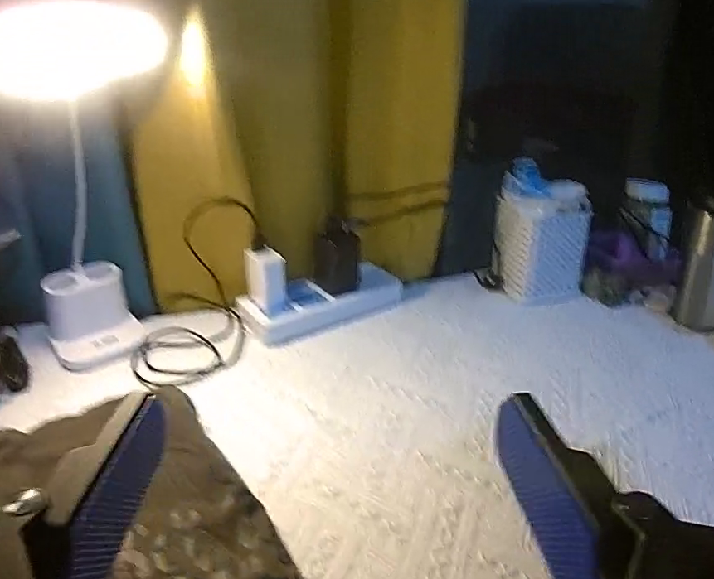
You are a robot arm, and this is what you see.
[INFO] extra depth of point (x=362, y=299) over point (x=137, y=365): 10.8 cm
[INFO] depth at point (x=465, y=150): 58.9 cm
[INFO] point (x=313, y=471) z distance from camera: 37.6 cm
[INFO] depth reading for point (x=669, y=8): 75.9 cm
